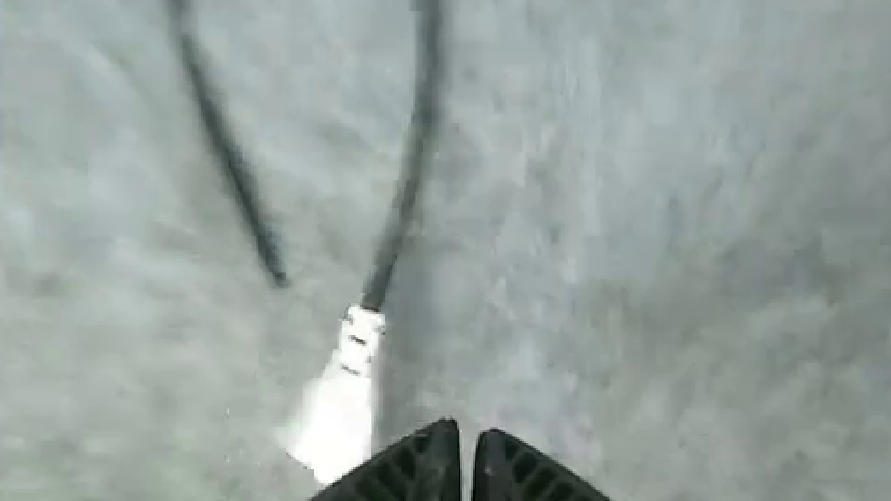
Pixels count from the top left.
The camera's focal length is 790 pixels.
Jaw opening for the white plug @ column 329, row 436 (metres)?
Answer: 0.018 m
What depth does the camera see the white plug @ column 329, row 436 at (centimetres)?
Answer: 20.7 cm
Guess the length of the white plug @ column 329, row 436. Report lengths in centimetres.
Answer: 4.0 cm
